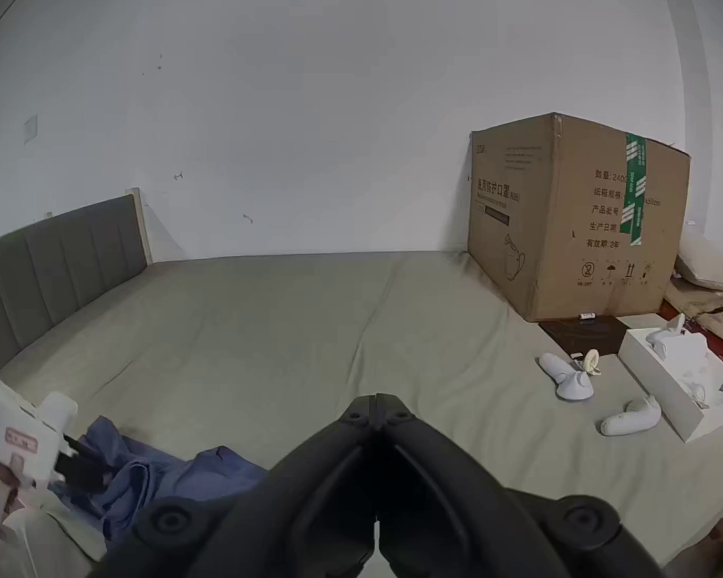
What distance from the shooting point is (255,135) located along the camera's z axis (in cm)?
104.4

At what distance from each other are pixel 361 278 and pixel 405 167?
1.599ft

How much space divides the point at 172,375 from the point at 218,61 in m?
1.201

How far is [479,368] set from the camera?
51.6 centimetres

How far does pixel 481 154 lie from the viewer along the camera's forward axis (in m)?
0.941

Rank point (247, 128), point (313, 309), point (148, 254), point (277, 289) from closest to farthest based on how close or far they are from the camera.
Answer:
point (313, 309), point (277, 289), point (247, 128), point (148, 254)

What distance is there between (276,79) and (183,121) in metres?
0.455

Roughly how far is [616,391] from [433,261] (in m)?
0.767

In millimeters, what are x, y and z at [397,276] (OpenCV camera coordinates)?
(115, -40, 945)

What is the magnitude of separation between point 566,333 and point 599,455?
353 millimetres

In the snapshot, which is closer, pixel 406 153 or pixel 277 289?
pixel 277 289

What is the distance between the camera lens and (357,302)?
789mm

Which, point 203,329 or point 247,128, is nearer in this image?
point 203,329

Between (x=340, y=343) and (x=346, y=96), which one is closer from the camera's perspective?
(x=340, y=343)

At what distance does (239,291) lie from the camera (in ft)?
2.902

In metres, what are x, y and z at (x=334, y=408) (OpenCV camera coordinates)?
(-0.043, 0.188, 0.447)

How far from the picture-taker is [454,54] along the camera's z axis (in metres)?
0.879

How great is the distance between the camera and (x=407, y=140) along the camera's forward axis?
1.039 meters

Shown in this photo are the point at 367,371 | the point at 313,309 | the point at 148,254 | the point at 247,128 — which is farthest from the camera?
the point at 148,254

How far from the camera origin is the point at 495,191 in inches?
33.41

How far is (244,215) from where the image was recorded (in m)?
1.180

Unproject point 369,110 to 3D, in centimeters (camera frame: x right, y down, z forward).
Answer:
(2.6, -67.3, 99.6)

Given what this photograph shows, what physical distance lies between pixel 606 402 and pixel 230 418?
2.085 ft
